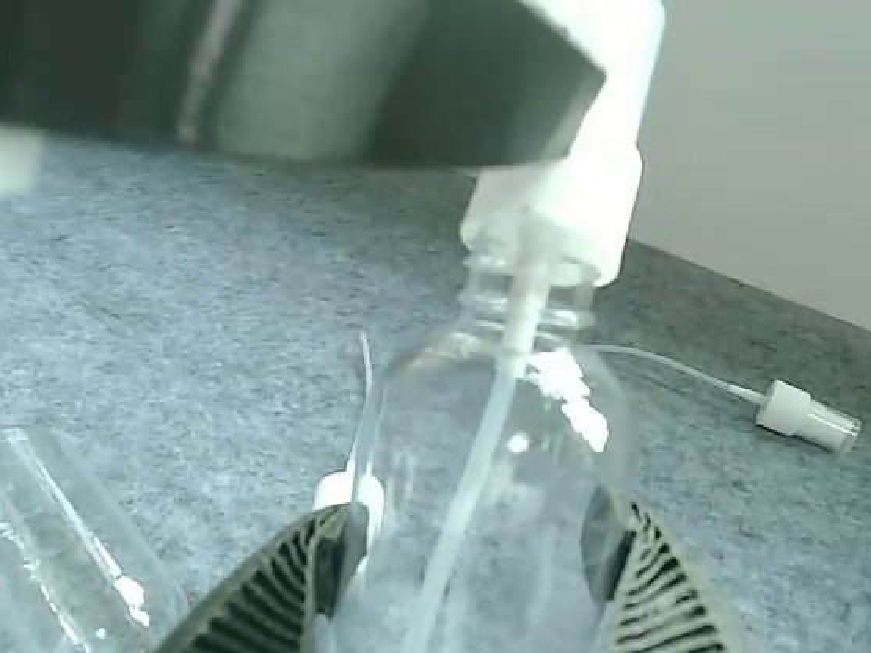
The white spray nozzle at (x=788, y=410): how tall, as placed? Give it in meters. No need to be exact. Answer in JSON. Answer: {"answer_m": 0.02}
